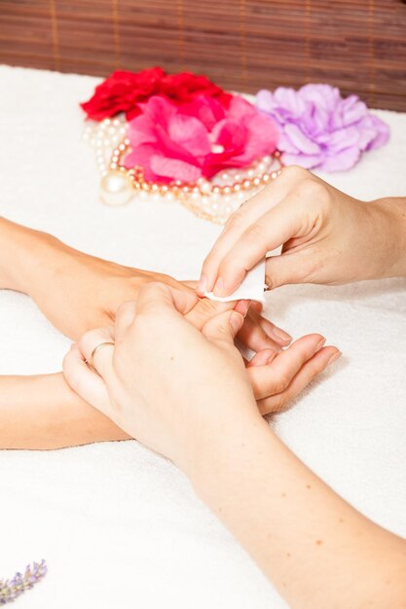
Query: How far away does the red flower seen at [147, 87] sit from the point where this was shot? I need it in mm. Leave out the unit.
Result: 1164
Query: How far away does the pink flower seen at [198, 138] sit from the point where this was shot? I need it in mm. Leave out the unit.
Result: 1113
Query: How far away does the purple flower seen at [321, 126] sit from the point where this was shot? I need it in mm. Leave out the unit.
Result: 1132
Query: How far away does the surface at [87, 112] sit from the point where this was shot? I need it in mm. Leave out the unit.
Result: 1179
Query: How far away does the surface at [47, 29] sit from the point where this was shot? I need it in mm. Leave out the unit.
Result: 1269
